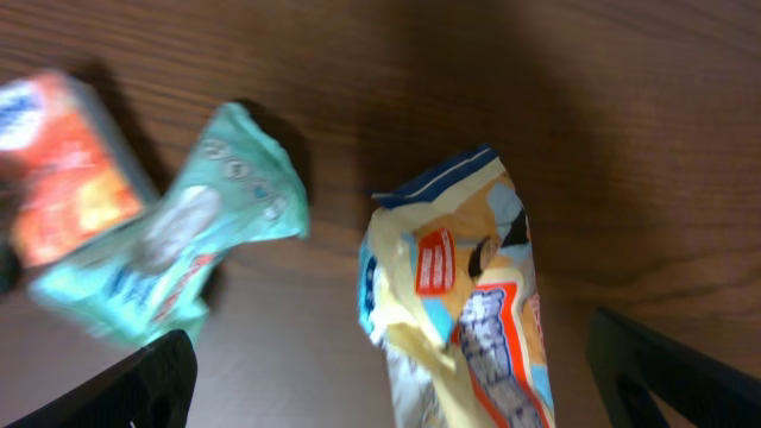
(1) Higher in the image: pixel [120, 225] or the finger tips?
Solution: Pixel [120, 225].
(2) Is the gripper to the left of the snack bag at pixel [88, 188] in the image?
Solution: No.
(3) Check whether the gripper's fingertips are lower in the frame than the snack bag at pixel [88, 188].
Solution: Yes.
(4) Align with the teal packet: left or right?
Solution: left
